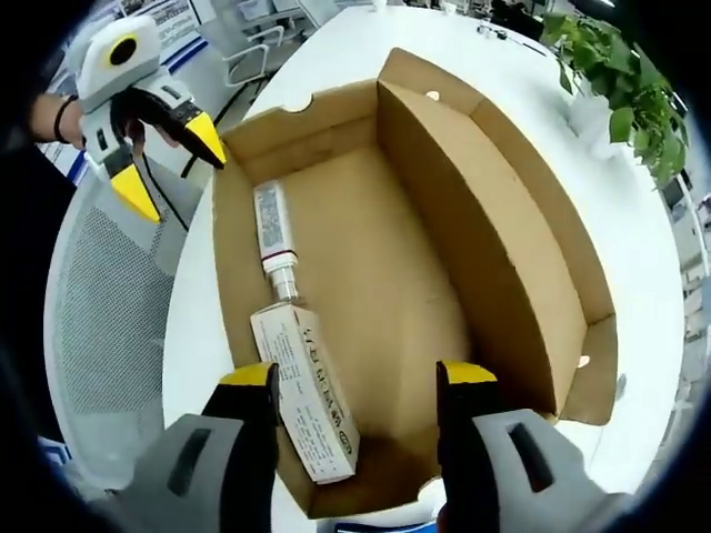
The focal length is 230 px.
[request] quick check: the open shoe box at (378, 267) or the point at (303, 193) closer to cam?
[reply] The open shoe box at (378, 267)
[request] Give me the depth of the white tube at (272, 239).
[reply] 184 mm
[request] What distance separates the point at (341, 403) from the camera?
[reply] 148 mm
[request] Find the distance between the point at (352, 131) and the camera.
[reply] 212 mm
